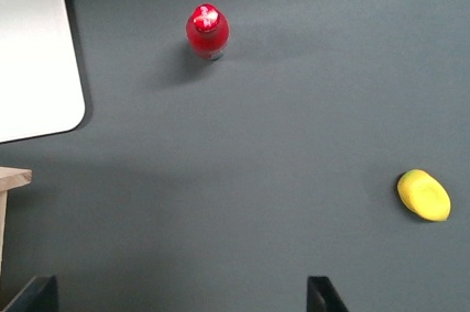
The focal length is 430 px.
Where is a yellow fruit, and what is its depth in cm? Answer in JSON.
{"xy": [421, 190], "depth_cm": 60.0}
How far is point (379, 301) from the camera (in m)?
0.648
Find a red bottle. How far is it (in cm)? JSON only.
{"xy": [207, 25], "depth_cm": 44.5}
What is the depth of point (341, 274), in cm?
64.6
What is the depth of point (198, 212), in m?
0.644
